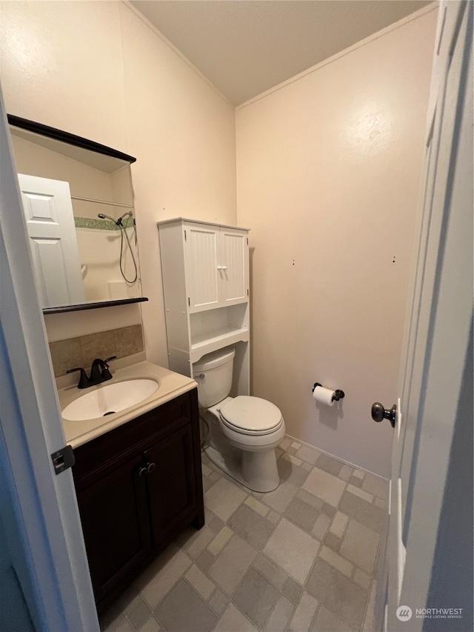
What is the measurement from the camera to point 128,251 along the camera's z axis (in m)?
1.35

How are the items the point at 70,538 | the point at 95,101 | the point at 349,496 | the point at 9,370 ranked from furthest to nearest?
the point at 349,496
the point at 95,101
the point at 70,538
the point at 9,370

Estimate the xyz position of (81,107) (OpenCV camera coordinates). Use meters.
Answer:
(-0.72, -0.96, 1.12)

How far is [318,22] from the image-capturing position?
1.24m

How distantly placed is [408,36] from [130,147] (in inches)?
59.8

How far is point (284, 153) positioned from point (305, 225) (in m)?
0.52

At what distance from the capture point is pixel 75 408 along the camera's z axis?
1.07 meters

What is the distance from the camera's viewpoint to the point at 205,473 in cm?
171

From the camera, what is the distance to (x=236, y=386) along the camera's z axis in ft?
6.75

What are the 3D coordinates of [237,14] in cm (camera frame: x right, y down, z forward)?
(0, -149, 121)

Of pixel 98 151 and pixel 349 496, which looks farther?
pixel 349 496

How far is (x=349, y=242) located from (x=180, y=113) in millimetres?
1322

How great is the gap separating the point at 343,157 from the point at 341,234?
45 cm

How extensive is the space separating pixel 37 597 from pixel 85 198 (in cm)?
141

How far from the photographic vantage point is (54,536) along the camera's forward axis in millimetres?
574

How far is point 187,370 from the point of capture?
1.50 meters

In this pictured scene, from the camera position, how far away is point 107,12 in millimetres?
1145

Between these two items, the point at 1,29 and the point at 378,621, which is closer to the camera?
the point at 378,621

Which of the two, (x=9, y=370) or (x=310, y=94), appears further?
(x=310, y=94)

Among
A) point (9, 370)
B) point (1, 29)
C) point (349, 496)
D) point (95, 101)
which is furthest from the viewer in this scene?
point (349, 496)

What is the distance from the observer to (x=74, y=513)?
61 cm

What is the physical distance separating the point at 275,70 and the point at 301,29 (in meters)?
0.27

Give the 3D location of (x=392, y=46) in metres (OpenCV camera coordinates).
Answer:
(0.81, -1.40, 1.27)
